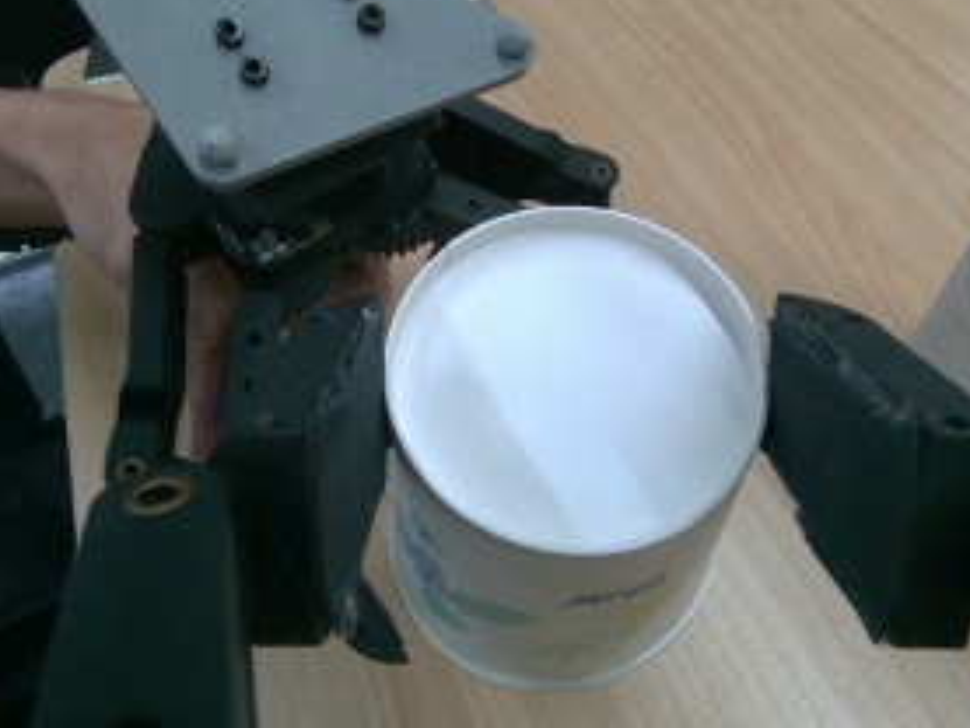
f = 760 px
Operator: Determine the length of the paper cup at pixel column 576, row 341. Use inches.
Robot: ~2.9 in
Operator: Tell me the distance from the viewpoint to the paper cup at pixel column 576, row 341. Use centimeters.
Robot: ~10.2 cm
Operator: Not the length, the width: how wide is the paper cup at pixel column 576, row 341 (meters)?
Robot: ~0.043 m
